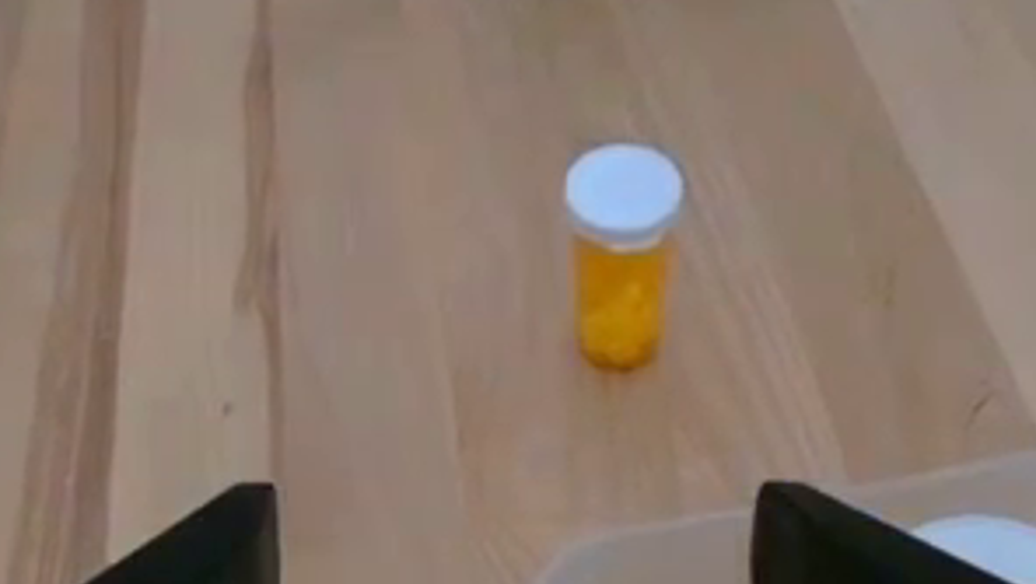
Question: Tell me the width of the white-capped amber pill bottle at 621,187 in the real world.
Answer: 0.8in

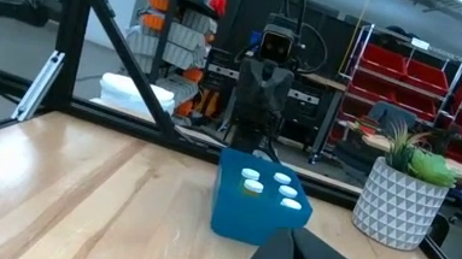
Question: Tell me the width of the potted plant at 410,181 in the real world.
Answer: 4.9in

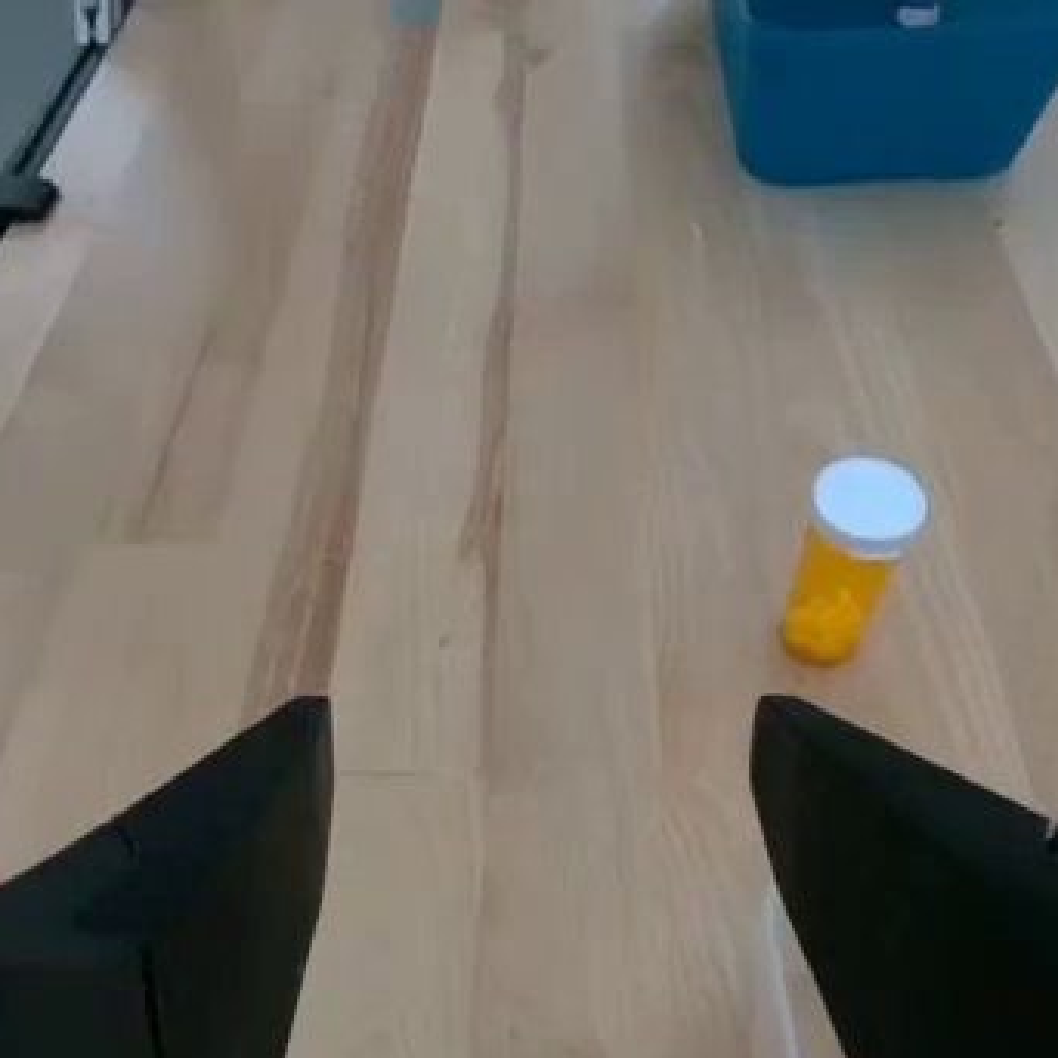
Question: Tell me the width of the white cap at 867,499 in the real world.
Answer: 1.0in

